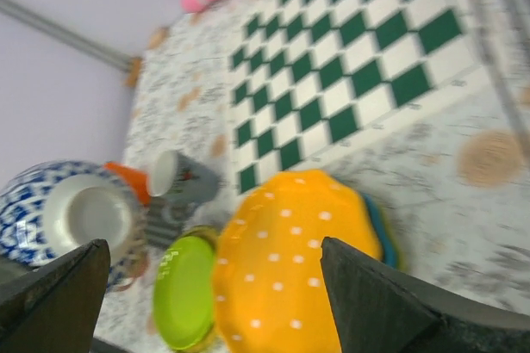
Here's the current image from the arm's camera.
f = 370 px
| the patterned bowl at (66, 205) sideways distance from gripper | left by 98 millimeters |
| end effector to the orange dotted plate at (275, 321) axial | 55 millimeters |
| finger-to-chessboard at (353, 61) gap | 346 millimeters |
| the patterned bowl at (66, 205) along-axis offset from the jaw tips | 74 millimeters |
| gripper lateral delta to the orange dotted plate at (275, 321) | right by 55 millimeters |
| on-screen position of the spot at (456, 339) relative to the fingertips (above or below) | below |
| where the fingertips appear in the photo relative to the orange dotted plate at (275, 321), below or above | above |
